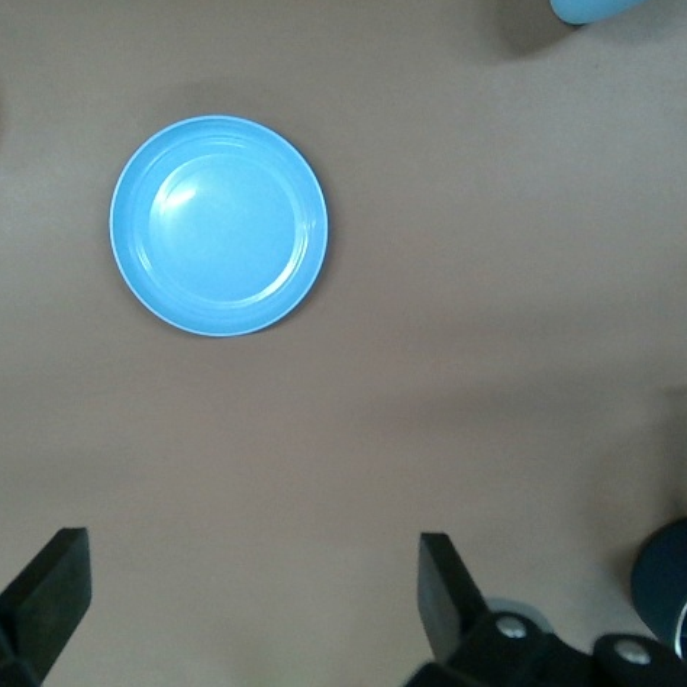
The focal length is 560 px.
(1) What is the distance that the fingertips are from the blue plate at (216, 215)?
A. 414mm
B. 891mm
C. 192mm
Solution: A.
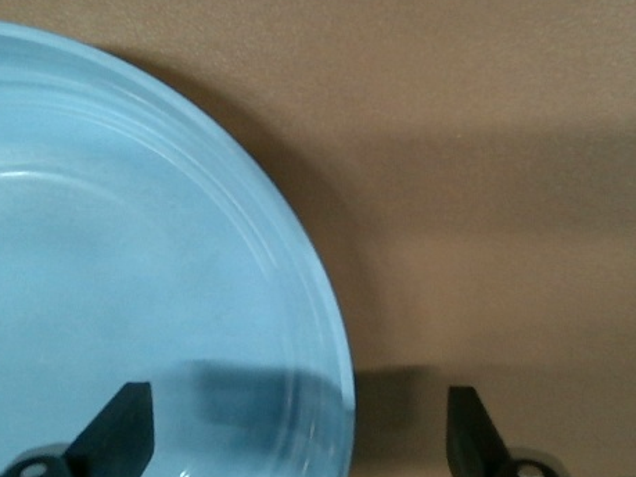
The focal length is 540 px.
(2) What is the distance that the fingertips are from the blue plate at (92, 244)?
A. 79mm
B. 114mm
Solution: A.
